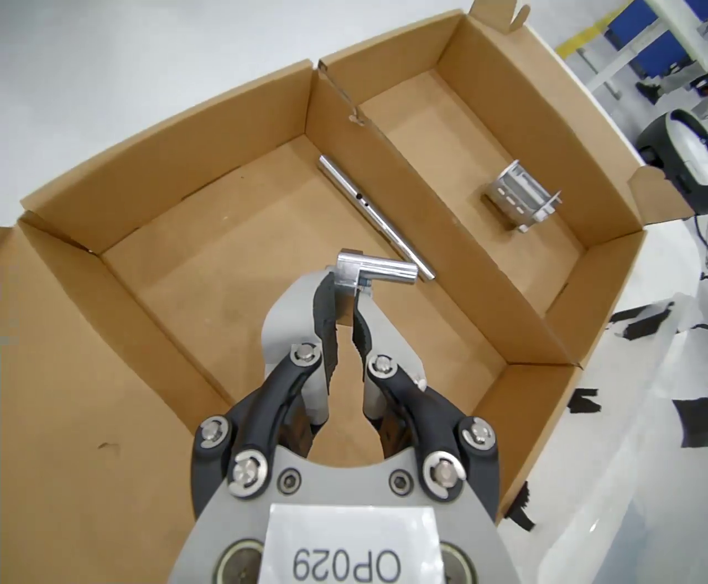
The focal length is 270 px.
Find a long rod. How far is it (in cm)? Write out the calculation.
Pixel: (376, 216)
Edge pixels: (319, 157), (432, 280)
Apparent size = sqrt((432 - 319)^2 + (280 - 157)^2) = 167 px
Actual size ≈ 15.2 cm
Depth = focal length * actual size / apparent size = 270 * 15.2 / 167 = 24.6 cm
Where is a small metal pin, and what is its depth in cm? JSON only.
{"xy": [376, 272], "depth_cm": 13.1}
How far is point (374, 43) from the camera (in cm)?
21.3
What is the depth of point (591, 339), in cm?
21.2
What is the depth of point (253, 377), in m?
0.197
